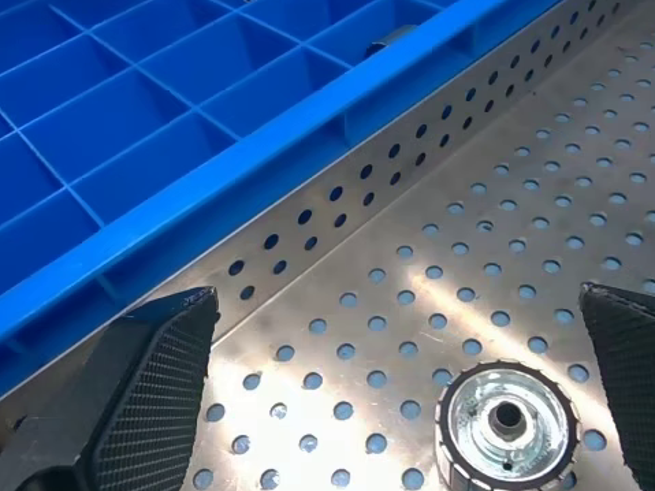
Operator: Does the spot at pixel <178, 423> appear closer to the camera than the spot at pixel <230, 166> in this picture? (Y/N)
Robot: Y
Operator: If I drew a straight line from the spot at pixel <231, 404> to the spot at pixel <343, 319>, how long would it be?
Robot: 0.053 metres
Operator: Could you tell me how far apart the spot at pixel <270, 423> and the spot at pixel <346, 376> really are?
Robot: 0.032 metres
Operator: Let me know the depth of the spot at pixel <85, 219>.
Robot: 0.215 metres
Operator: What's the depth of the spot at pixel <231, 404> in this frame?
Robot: 0.198 metres
